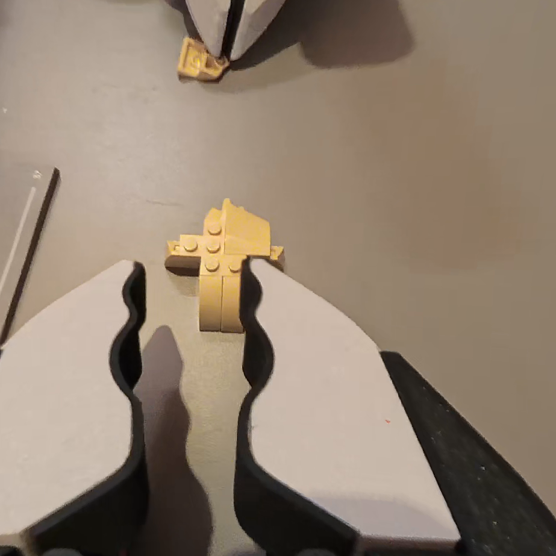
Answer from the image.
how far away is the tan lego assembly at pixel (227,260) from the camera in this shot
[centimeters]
16.8 cm
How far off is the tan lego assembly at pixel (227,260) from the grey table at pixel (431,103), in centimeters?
11.8 cm
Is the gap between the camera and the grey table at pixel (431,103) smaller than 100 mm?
no
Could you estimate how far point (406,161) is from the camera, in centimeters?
21.2 cm
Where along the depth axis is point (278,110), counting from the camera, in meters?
0.215 m
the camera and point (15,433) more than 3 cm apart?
yes
